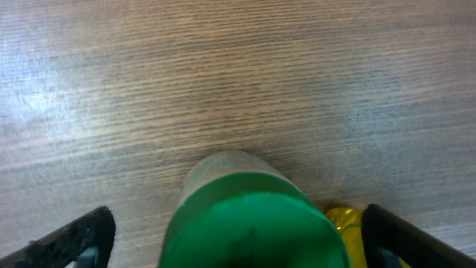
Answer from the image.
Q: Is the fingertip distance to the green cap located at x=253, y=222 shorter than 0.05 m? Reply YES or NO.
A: YES
